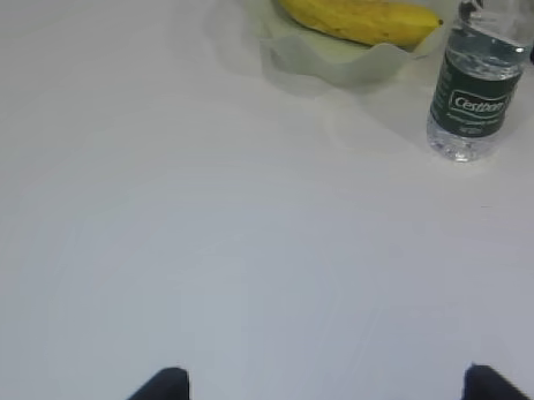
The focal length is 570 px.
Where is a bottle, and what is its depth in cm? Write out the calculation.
Pixel: (493, 34)
Opposite edges: (443, 62), (514, 85)
Apparent size = sqrt((514 - 443)^2 + (85 - 62)^2) = 75 px
True size ≈ 5.4 cm
Depth = focal length * true size / apparent size = 570 * 5.4 / 75 = 41.0 cm
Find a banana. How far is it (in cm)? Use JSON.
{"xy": [367, 22], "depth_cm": 53.5}
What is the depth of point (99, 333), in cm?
36.9
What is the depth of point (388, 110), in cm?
51.0
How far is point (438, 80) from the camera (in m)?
0.442
